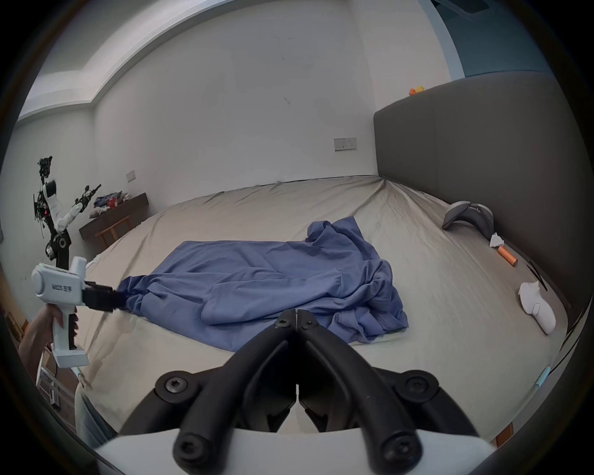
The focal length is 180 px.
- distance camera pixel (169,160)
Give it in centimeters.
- 123.5 centimeters
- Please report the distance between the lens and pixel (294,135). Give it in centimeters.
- 117.8 centimeters
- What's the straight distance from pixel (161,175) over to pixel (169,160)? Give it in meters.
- 0.182 meters
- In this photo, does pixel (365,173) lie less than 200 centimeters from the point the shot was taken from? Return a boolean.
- true
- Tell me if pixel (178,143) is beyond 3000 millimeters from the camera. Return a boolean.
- false
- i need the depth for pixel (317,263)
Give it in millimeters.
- 353 millimeters
